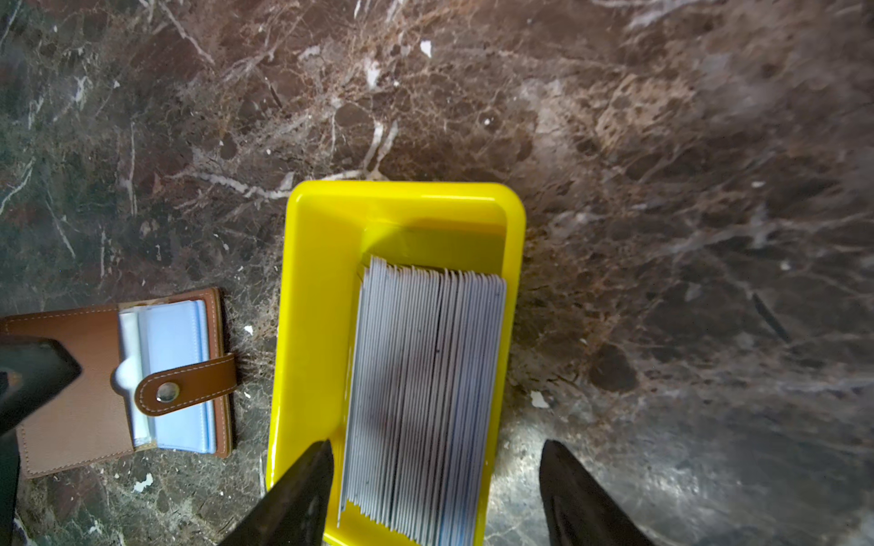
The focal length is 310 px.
(1) Which edge of the photo, right or left, is the card holder at (77,431) farther from?
Solution: Right
(2) If this photo were rotated a quarter turn anticlockwise, which part would the card holder at (77,431) end up in, top or bottom?
Solution: Bottom
